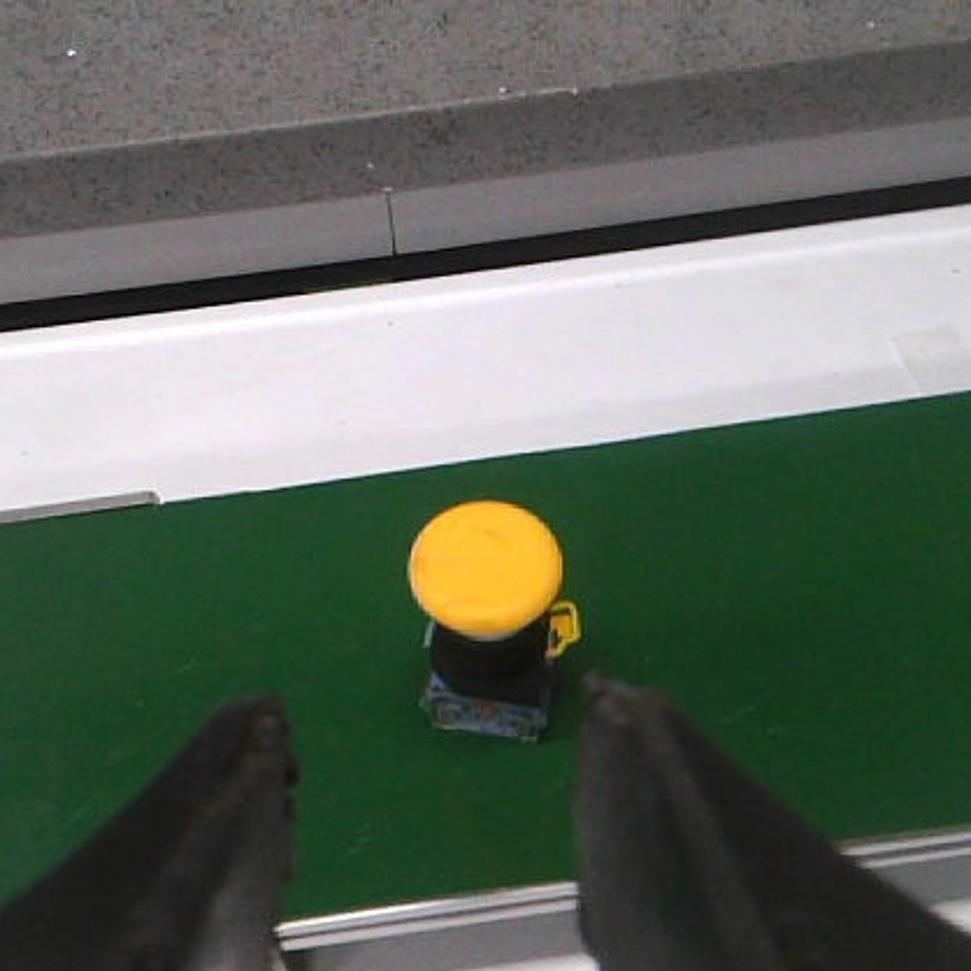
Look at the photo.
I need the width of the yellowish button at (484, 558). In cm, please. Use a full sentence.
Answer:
The yellowish button at (484, 558) measures 3.9 cm across.
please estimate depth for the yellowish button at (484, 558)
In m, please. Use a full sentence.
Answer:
The yellowish button at (484, 558) lies at roughly 0.293 m from the camera.
